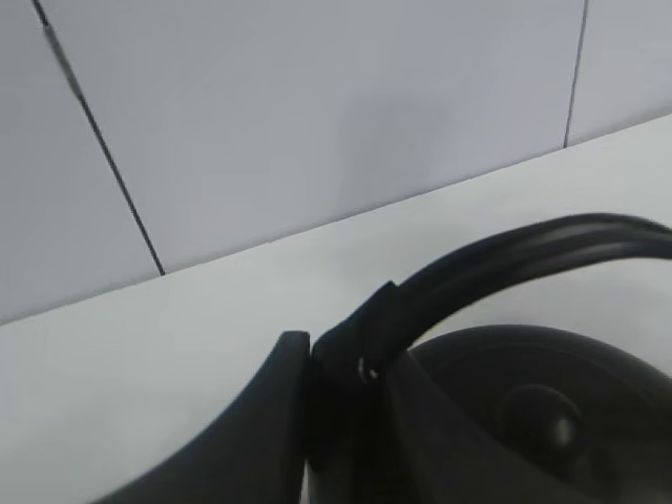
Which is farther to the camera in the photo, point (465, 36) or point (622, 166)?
point (622, 166)

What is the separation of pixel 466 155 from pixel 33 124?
355 millimetres

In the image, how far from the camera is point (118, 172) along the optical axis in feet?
1.265

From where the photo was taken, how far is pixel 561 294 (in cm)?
37.1

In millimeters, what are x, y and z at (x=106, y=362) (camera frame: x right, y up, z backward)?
(-164, -97, -378)

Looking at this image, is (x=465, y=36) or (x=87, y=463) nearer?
(x=87, y=463)

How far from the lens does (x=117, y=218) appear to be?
1.332ft

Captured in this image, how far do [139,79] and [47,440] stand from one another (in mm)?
241

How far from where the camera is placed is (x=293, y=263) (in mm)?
441

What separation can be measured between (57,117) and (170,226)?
0.381ft

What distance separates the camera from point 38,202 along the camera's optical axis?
1.237 feet

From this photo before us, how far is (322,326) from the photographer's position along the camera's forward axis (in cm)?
37.8

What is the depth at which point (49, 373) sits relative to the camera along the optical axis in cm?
37.7

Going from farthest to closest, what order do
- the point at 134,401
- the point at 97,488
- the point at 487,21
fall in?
the point at 487,21, the point at 134,401, the point at 97,488

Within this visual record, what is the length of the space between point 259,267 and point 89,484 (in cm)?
19.8

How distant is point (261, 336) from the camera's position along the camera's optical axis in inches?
14.89

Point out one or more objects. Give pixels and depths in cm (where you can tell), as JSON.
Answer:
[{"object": "kettle", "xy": [525, 411]}, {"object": "grey panelled wall", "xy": [315, 117], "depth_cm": 41.3}]

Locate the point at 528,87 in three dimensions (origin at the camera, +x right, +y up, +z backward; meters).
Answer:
(0.175, 0.127, -0.470)
